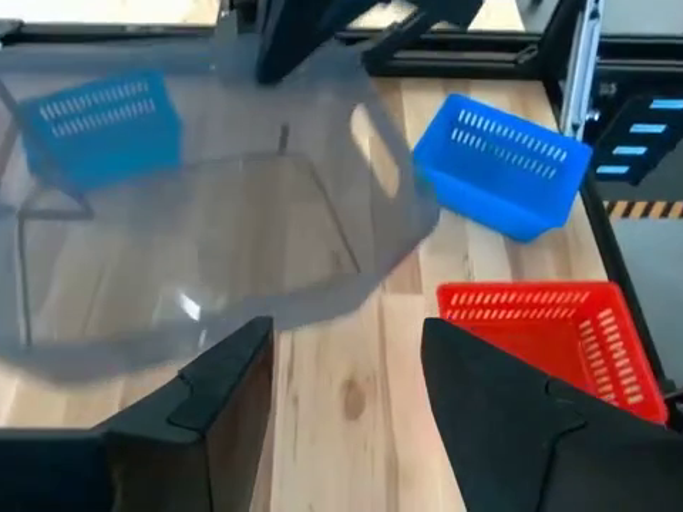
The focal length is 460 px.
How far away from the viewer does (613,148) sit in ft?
2.35

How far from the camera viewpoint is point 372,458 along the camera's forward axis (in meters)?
0.37

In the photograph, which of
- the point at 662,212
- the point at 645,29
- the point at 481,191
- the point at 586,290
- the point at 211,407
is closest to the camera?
the point at 211,407

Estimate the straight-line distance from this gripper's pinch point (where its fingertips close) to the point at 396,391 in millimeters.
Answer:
308

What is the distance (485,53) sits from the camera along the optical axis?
24.66 inches

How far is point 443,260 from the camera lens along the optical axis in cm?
46.9

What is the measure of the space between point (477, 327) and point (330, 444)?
0.555 ft

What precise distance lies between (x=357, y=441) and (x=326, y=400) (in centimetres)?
4.2

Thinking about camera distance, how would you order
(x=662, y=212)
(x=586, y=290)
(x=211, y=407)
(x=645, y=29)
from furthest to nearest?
1. (x=662, y=212)
2. (x=645, y=29)
3. (x=586, y=290)
4. (x=211, y=407)

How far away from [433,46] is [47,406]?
61.0 centimetres

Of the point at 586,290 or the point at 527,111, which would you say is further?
the point at 527,111

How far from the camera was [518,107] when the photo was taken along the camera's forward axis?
59.7 centimetres

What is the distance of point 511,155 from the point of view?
1.719 feet

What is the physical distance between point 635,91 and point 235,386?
0.74 meters

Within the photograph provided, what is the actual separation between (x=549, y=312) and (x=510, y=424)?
38.9 cm

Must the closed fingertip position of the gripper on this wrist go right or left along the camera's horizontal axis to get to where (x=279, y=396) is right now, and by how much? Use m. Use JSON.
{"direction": "left", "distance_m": 0.057}

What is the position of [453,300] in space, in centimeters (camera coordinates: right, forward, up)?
(9.4, 39.9, -3.8)

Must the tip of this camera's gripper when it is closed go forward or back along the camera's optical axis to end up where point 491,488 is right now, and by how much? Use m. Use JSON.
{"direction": "back", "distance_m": 0.033}

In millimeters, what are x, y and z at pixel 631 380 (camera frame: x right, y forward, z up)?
(225, 368, -97)

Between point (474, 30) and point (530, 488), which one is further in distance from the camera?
point (474, 30)

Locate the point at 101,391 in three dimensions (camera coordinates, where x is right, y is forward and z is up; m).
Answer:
(-0.205, 0.379, -0.116)

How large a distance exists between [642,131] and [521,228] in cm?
38.1

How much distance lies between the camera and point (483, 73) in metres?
0.62

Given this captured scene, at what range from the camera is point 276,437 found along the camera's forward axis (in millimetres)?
372

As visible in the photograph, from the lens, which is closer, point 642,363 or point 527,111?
point 642,363

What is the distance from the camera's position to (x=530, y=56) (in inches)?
24.07

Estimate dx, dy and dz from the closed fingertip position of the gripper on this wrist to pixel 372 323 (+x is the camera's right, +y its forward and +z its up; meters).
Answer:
(0.024, 0.320, -0.043)
